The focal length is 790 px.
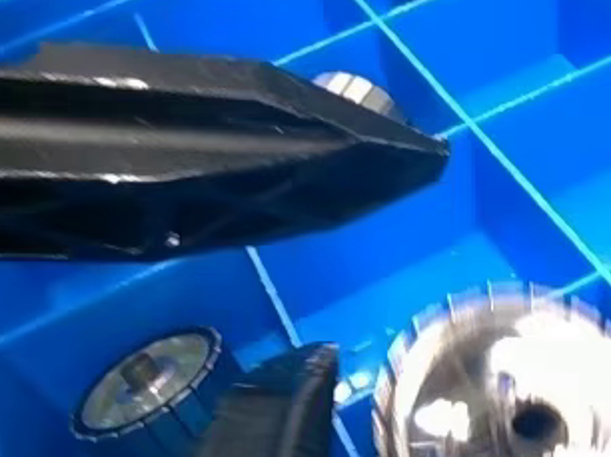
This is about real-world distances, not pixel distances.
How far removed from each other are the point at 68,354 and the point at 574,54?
0.521 feet

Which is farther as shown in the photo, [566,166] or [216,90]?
[566,166]

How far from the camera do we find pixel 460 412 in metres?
0.10

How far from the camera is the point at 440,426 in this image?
0.336 feet

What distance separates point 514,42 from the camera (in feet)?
0.74

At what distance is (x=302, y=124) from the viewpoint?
0.314 feet

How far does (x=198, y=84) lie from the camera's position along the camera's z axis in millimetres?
88

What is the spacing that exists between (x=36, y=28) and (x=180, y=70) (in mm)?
155

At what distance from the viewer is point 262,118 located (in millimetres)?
93

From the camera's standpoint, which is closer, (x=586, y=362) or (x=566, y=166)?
(x=586, y=362)

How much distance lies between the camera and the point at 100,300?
6.61 inches

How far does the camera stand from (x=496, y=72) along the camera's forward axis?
9.05 inches

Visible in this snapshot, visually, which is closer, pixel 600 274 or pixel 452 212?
pixel 600 274

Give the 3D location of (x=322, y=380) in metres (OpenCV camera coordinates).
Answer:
(0.002, 0.018, 0.094)

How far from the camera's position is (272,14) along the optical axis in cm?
24.6

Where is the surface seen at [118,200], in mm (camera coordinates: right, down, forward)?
(-20, -3, 88)

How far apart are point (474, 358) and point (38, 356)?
0.10 m

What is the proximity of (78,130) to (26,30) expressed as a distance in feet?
0.51

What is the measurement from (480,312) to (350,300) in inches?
3.38

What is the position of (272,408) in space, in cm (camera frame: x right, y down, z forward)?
(-0.3, 1.9, 8.3)

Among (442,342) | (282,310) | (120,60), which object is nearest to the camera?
(120,60)

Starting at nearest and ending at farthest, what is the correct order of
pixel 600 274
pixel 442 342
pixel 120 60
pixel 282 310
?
pixel 120 60 < pixel 442 342 < pixel 600 274 < pixel 282 310

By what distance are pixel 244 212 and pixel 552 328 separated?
0.04 metres
